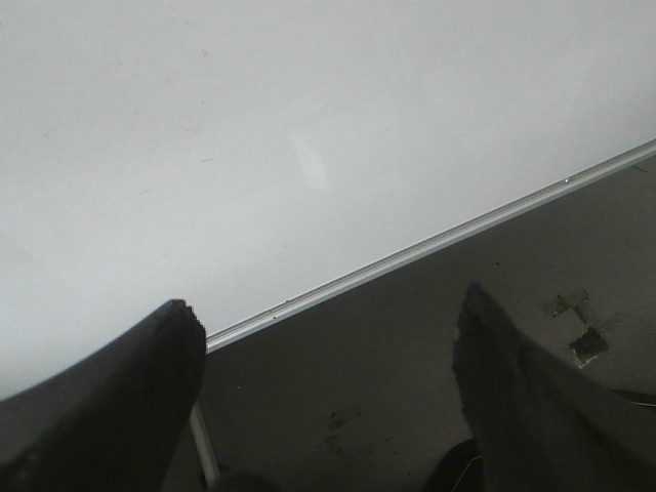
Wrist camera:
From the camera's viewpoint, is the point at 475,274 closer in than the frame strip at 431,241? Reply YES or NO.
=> NO
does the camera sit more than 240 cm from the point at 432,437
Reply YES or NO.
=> NO
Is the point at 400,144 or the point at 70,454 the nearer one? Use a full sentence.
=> Out of the point at 400,144 and the point at 70,454, closest to the camera is the point at 70,454.
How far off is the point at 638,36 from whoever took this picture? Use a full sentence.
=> The picture puts the point at 638,36 at a depth of 36.8 cm.
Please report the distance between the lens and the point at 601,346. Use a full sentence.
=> Measured from the camera, the point at 601,346 is 103.9 cm away.
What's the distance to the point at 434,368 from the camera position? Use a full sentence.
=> The camera is separated from the point at 434,368 by 107.4 cm.
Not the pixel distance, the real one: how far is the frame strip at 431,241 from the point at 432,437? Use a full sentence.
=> The straight-line distance between the frame strip at 431,241 and the point at 432,437 is 73.5 cm.
